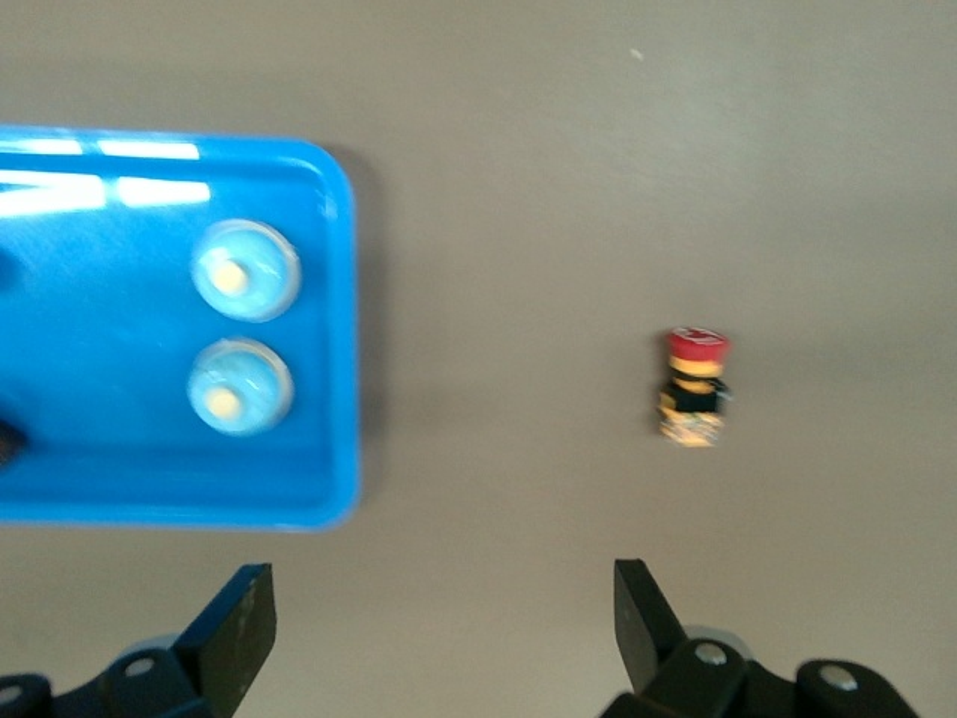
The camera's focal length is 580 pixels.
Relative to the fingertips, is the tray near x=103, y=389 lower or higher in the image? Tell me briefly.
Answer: In the image, the tray near x=103, y=389 appears higher than the fingertips.
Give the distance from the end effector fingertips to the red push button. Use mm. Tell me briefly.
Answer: Around 283 mm, I'd say.
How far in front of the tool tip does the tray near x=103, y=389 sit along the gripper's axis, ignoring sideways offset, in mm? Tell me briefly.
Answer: Still 255 mm.
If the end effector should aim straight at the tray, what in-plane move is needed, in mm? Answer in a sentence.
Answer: Go 260 mm to the left and 10 mm up.
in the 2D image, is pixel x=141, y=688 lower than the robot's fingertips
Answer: Yes.
